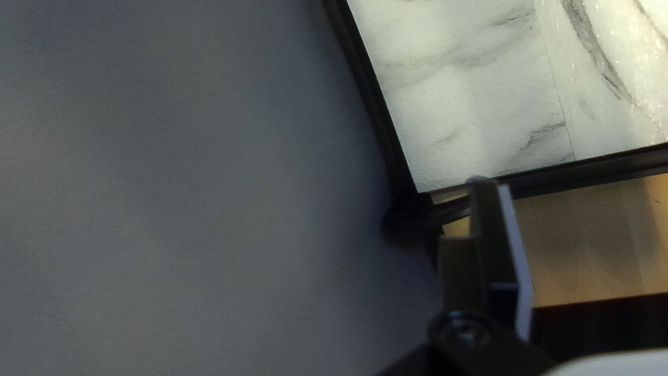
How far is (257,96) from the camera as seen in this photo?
49.9cm

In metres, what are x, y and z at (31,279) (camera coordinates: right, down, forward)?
(-0.139, 0.043, 0.322)

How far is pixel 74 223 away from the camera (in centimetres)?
34.6

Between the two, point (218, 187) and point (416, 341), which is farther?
point (416, 341)

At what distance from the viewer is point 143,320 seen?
14.64 inches

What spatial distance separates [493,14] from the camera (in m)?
0.54

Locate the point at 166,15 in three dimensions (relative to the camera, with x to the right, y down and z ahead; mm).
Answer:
(-105, -109, 434)

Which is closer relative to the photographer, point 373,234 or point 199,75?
point 199,75

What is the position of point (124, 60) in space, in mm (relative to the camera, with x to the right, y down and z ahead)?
(-119, -73, 397)

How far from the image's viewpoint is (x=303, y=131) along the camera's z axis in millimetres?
544

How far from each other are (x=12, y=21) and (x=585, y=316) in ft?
1.82

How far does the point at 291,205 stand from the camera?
20.17 inches

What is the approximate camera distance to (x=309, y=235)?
0.52m

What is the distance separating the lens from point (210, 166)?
0.44m

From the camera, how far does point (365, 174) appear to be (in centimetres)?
62.6

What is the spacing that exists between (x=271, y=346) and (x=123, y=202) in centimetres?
15.0

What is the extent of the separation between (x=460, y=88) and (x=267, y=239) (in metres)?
0.23

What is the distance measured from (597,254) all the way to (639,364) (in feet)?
1.92

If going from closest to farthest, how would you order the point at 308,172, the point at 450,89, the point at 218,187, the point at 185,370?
the point at 185,370
the point at 218,187
the point at 308,172
the point at 450,89

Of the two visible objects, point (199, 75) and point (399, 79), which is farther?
point (399, 79)

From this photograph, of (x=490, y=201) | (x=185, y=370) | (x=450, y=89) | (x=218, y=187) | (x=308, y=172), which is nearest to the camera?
(x=490, y=201)

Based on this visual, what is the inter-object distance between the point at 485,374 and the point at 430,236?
0.56 metres

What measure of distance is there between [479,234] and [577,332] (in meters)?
0.58
